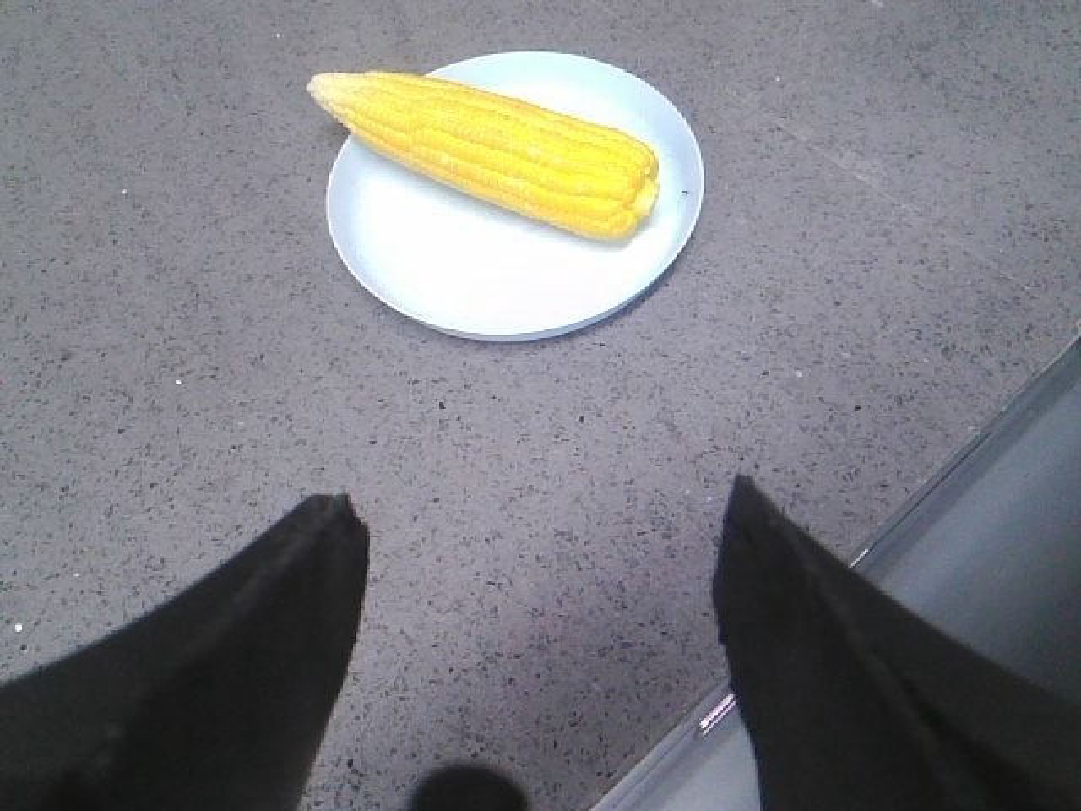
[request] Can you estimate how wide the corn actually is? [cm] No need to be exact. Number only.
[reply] 5
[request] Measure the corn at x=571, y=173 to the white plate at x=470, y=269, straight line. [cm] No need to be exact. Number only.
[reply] 7
